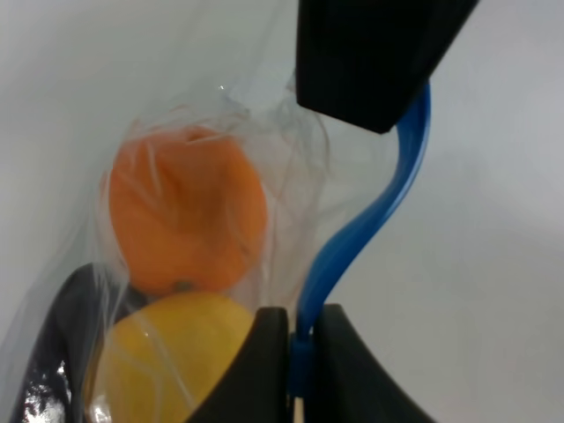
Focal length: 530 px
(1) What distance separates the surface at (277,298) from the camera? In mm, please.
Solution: ~234 mm
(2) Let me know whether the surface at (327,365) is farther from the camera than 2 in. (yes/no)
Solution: yes
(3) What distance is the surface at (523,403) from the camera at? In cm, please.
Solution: ~19.5 cm
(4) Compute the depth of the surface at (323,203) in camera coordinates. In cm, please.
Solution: ~24.7 cm
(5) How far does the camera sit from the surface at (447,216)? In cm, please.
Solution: ~22.7 cm
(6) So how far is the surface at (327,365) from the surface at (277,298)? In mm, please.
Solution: ~135 mm
